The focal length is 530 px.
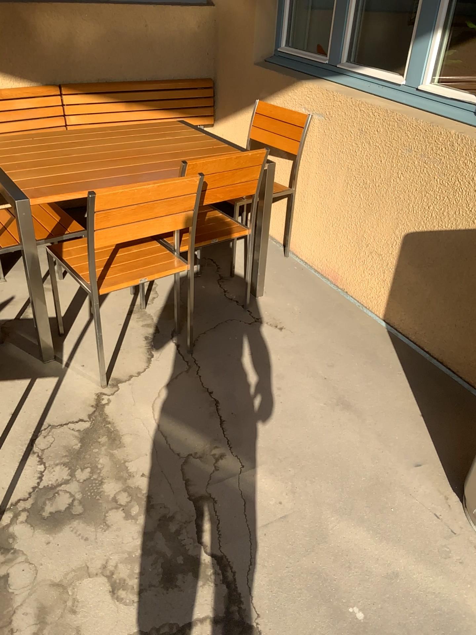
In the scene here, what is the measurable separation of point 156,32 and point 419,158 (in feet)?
7.08

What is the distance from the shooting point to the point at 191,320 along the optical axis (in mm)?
2676

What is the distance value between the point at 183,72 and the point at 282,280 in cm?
175

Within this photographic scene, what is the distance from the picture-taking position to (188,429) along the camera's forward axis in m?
2.04

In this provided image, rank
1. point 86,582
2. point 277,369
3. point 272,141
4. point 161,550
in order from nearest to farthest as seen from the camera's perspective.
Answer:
point 86,582 < point 161,550 < point 277,369 < point 272,141

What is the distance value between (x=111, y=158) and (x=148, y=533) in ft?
5.33

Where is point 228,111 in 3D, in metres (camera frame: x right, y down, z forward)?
(-0.08, -1.42, 3.69)

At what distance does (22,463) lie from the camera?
1845 millimetres

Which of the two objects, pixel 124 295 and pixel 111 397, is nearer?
pixel 111 397

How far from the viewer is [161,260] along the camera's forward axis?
2236mm

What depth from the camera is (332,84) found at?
2.79m

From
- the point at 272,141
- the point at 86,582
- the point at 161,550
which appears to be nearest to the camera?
the point at 86,582

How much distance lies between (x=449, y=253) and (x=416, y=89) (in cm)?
80

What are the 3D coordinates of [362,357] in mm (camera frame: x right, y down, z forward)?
(584, 197, 2512)

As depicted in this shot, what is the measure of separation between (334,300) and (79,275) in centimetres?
140

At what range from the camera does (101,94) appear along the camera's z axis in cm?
347

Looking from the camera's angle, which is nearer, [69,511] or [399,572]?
[399,572]

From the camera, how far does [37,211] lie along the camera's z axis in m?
2.49

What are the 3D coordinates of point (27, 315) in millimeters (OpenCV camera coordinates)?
(-1043, -3, 2607)

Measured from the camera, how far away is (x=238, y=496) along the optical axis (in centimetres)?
179

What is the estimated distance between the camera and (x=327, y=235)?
306 centimetres

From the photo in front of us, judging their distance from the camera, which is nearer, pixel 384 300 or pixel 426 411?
pixel 426 411

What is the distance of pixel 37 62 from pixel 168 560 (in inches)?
118
